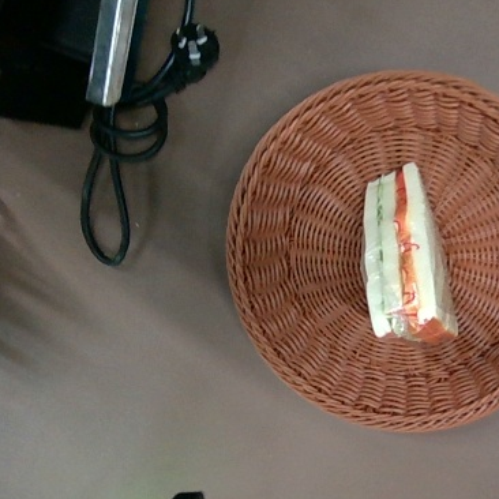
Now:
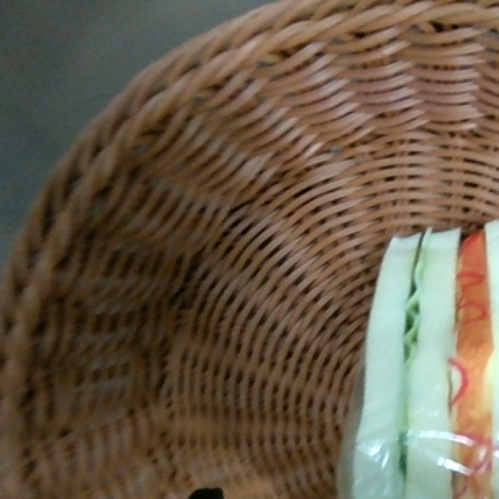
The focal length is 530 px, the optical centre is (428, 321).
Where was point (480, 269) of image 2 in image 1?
[403, 185]
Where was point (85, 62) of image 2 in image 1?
[226, 139]
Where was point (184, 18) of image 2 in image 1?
[261, 108]
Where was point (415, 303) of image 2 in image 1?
[380, 205]
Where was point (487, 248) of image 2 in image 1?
[404, 176]
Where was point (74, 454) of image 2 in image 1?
[267, 301]
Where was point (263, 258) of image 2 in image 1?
[320, 205]
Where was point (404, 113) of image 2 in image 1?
[362, 126]
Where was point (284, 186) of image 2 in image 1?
[321, 171]
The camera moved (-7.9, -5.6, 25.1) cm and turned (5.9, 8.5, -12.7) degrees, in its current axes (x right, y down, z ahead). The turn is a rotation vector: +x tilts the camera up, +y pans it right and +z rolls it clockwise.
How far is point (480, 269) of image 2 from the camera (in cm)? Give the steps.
Match in image 1: (403, 185)
Lens distortion: small
Corrected for the turn = (403, 185) rotated by (-5.9, -8.5, 12.7) degrees = (350, 229)
Parallax in x = 350 - 480 = -130 px
Pixels from centre = 350 - 428 = -78 px
Depth = (focal length * move right - pixels from centre * move ahead) / parallax = (530 * (-7.9) - (-78) * 25.1) / (-130) = (-4187 - (-1957.8)) / (-130) = -2229.2 / (-130) = 17.1 cm
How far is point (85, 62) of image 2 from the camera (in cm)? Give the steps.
Match in image 1: (226, 139)
Lens distortion: small
Corrected for the turn = (226, 139) rotated by (-5.9, -8.5, 12.7) degrees = (181, 139)
Parallax in x = 181 - 85 = 96 px
Pixels from centre = 181 - 428 = -247 px
Depth = (focal length * move right - pixels from centre * move ahead) / parallax = (530 * (-7.9) - (-247) * 25.1) / 96 = (-4187 - (-6199.7)) / 96 = 2012.7 / 96 = 21.0 cm
